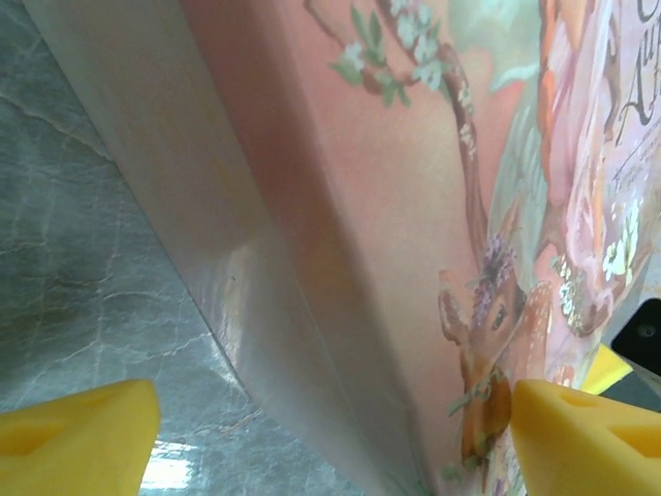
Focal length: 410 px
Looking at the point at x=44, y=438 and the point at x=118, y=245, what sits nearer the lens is the point at x=44, y=438.
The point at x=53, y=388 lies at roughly 11 cm from the camera.
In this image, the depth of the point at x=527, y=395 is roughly 9 cm.
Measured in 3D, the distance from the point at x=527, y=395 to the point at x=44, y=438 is 9 cm.
